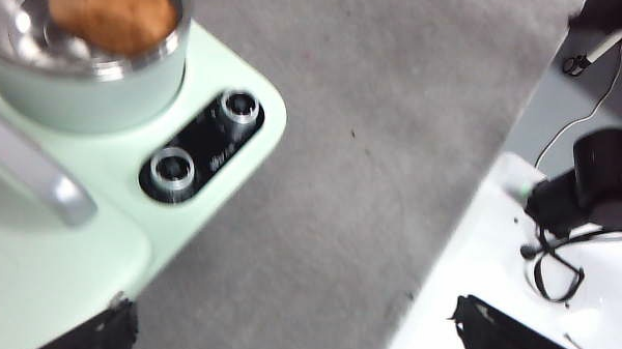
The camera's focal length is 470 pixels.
**Which way should I jog the tool to line it up with the orange-brown potato, left or right? Reply in plain English.**
To line up with the orange-brown potato, the gripper must shift left.

**Which way should I jog the tool to line it up with the pot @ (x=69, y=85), left or right? Reply in plain English.**
To line up with the pot, the gripper must shift left.

**Which way should I jog the tool to line it up with the knob @ (x=238, y=111), left or right? Reply in plain English.**
To line up with the knob @ (x=238, y=111), the gripper must shift left.

**in my own camera frame should I move up or down so I'm pointing straight at the pot
Reply in plain English.**
In the wrist camera image, pointing straight at the pot requires the gripper to move up.

